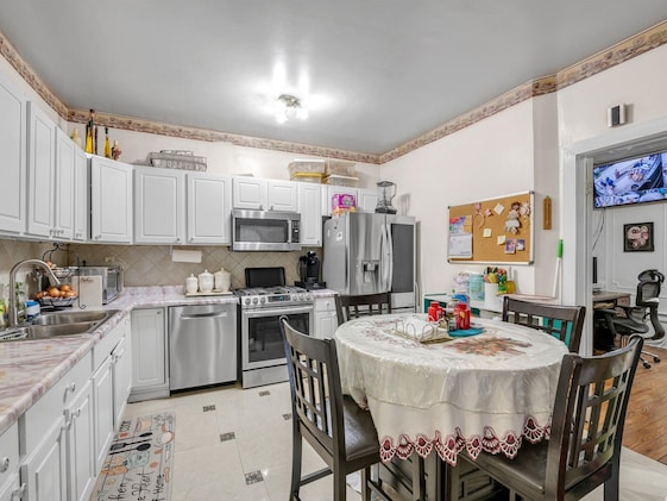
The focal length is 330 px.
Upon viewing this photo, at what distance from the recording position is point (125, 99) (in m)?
3.00

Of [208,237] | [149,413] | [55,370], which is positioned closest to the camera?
[55,370]

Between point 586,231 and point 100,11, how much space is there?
374cm

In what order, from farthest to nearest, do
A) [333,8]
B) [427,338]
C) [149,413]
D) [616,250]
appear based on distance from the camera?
[616,250] > [149,413] > [333,8] > [427,338]

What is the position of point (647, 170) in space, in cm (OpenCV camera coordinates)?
(419, -107, 446)

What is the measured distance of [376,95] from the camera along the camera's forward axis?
300 centimetres

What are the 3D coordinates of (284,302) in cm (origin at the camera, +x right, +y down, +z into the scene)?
(-51, 54, 340)

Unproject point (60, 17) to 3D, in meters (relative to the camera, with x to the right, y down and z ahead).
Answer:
(-1.67, -1.42, 1.96)

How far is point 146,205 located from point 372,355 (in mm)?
2803

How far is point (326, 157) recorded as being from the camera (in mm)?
4481

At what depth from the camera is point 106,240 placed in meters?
2.83

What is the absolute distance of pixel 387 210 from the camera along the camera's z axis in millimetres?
4139

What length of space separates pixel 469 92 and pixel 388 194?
1752 millimetres

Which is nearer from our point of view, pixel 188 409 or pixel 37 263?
pixel 37 263

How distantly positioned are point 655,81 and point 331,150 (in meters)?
3.16

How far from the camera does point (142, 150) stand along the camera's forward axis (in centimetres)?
349

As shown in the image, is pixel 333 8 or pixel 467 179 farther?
pixel 467 179

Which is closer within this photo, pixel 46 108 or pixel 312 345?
pixel 312 345

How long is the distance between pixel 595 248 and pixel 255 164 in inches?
209

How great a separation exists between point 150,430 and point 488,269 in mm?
3137

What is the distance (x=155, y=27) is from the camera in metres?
2.08

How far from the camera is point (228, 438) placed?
236cm

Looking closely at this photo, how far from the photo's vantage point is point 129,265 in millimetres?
3411
